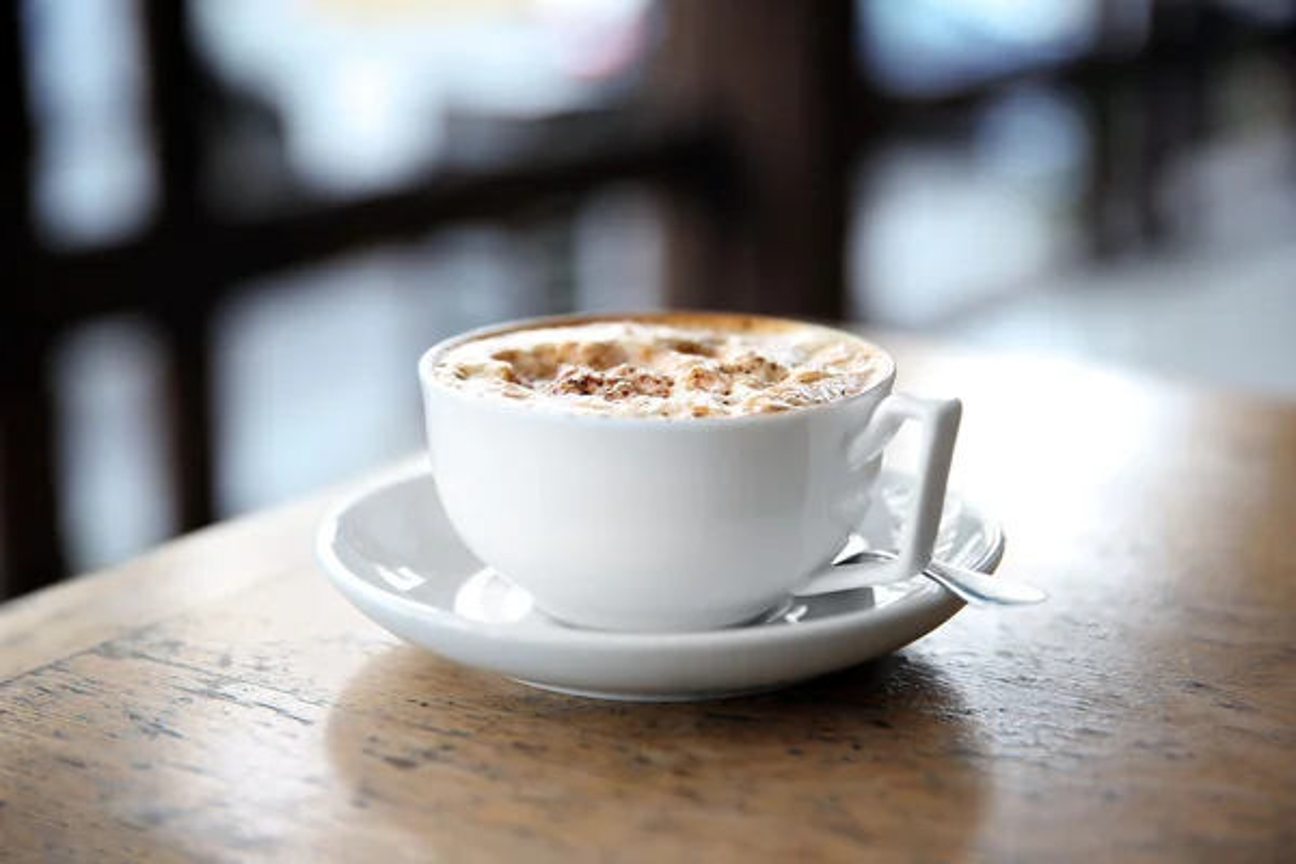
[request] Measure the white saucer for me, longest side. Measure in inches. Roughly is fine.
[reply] Roughly 5 inches
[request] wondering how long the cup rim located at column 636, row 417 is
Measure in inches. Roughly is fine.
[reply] Roughly 4 inches
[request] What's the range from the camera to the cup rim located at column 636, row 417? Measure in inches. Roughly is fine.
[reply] Roughly 20 inches
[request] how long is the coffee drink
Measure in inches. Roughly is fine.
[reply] Roughly 4 inches
